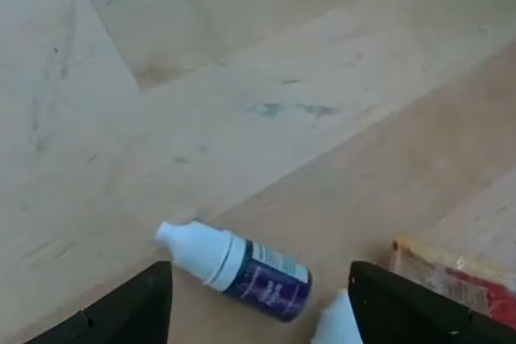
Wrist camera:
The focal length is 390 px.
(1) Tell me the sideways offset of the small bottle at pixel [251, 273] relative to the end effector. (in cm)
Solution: 0.2 cm left
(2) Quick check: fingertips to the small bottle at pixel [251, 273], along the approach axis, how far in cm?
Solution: Around 0.7 cm
